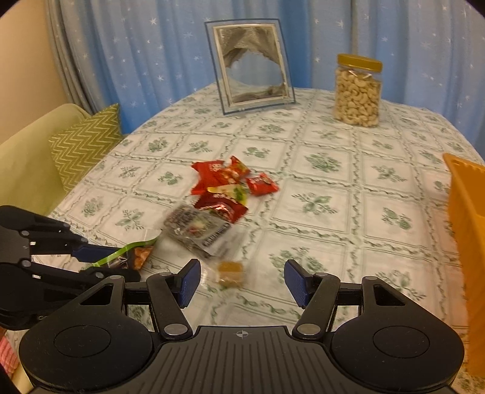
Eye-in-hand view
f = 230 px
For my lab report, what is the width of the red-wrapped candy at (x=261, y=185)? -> About 3.0 centimetres.
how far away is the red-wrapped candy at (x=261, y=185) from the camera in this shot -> About 26.2 centimetres.
